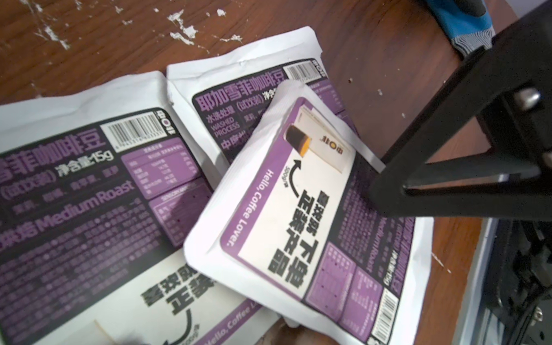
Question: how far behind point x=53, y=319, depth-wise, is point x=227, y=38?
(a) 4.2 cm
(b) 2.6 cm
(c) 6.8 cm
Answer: c

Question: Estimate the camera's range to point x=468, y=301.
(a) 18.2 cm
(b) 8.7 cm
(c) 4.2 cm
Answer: a

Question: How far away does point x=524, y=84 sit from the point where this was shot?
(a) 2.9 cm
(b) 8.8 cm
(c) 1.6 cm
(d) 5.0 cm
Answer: b

